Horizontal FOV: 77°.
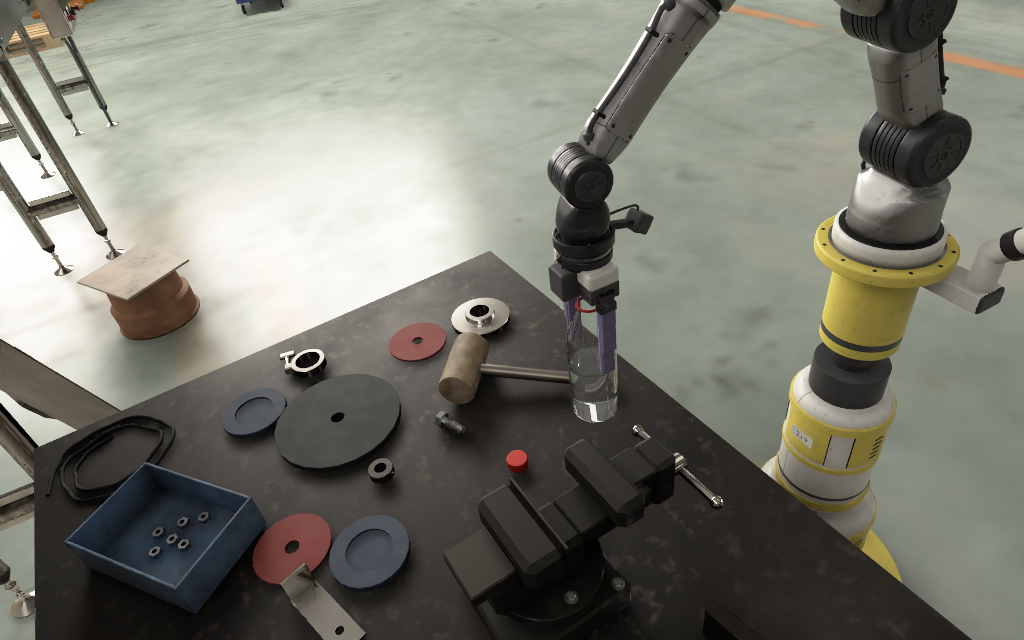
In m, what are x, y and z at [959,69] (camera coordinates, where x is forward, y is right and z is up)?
(3.497, 2.421, 1.355)

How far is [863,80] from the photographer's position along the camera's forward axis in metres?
3.538

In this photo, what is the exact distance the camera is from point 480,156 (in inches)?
132.57

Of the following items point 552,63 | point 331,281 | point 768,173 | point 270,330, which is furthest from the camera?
point 552,63

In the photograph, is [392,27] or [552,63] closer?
[552,63]

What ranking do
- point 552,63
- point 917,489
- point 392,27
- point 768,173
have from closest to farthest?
point 917,489, point 768,173, point 552,63, point 392,27

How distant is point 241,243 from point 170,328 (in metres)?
0.622

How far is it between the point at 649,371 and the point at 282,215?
2010mm

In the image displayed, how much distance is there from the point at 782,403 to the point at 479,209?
5.266 feet

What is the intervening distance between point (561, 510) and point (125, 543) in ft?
2.232

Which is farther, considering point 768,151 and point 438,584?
point 768,151

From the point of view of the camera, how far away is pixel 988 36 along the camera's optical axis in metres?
3.823

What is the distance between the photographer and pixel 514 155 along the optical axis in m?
3.326

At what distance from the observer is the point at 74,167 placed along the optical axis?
3.960m

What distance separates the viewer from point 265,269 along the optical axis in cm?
273.8

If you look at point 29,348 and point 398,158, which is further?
point 398,158

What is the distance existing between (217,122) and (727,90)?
3.239 metres

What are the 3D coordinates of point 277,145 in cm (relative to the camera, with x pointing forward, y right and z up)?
(383.7, -139.2, 103.6)

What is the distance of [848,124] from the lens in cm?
314.1

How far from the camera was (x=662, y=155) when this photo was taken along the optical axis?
3.122 metres

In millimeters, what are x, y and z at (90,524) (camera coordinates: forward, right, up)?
(949, -619, -300)

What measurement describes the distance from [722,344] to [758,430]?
0.359 m

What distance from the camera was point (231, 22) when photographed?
21.996 ft
